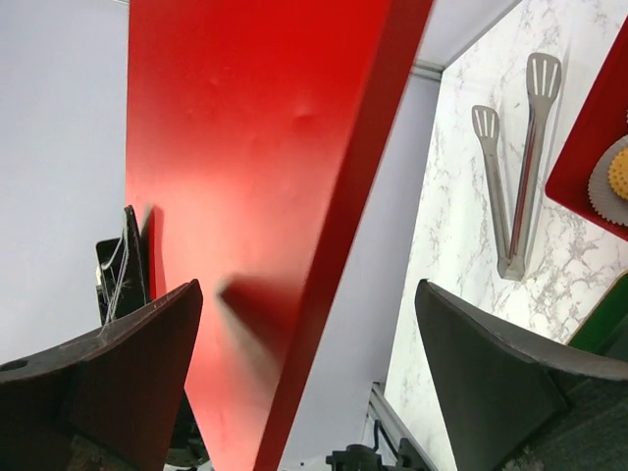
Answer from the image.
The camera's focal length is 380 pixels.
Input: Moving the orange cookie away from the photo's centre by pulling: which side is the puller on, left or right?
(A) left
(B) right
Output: (B) right
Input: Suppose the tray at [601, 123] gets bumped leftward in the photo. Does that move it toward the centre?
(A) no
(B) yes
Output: (B) yes
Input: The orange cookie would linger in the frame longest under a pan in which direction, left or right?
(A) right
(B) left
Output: (A) right
